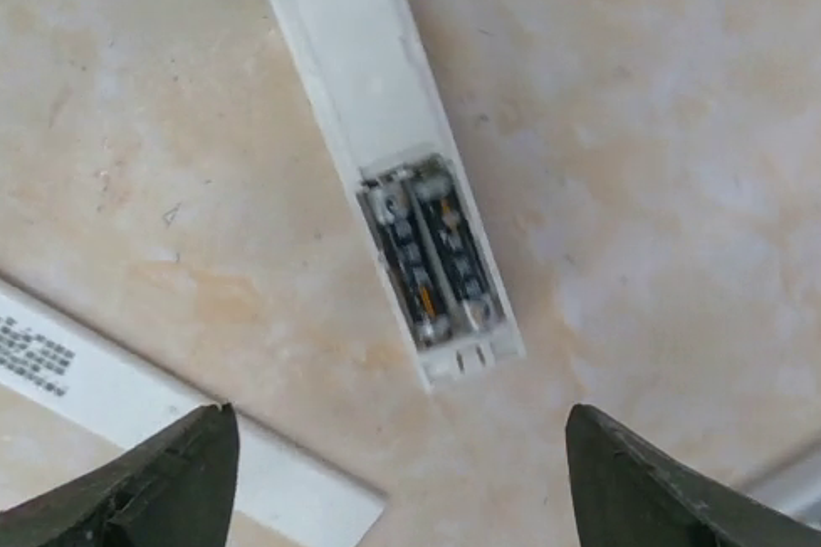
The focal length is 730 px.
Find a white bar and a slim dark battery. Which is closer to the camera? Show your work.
White bar: at (121, 398), depth ≈ 21.4 cm
Slim dark battery: at (388, 203), depth ≈ 17.7 cm
Compare the depths: 17.7 < 21.4
Closer: slim dark battery
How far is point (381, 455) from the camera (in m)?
0.227
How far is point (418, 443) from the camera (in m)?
0.226
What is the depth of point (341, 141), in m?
0.171
